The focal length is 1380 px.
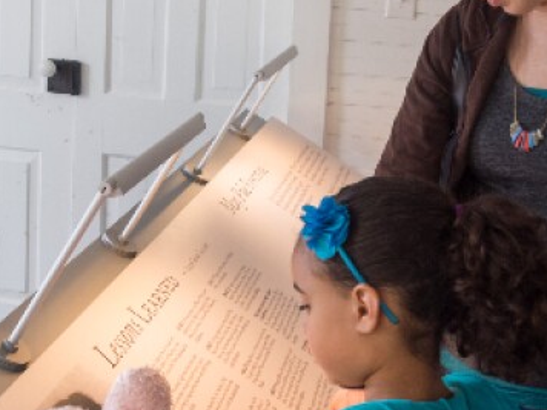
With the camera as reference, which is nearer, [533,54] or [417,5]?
[533,54]

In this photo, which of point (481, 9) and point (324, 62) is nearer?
point (481, 9)

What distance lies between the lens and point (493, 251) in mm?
1222

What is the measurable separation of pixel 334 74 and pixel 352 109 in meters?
0.12

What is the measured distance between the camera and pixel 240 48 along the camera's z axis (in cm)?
427

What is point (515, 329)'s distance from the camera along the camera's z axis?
1232mm

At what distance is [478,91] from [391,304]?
48cm

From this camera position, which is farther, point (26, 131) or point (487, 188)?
point (26, 131)

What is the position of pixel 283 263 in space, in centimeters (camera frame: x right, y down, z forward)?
(1, 9, 205)

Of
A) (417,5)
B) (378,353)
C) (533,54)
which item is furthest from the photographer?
(417,5)

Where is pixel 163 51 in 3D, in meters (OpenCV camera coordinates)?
(-0.35, -0.48, 4.34)

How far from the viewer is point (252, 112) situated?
2777 millimetres

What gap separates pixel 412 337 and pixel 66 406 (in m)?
0.31

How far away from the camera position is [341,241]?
4.08 feet

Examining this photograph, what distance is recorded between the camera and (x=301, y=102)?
406 centimetres

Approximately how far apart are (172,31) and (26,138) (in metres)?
0.62

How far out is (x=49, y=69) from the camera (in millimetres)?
4395

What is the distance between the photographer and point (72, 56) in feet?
14.5

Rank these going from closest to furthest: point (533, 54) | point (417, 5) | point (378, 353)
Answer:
point (378, 353), point (533, 54), point (417, 5)

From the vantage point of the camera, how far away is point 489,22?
169cm

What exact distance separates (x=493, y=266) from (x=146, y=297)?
482mm

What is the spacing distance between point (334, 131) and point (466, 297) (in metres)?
2.87

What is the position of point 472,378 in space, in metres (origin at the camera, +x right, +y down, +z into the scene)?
(0.18, 0.16, 1.27)
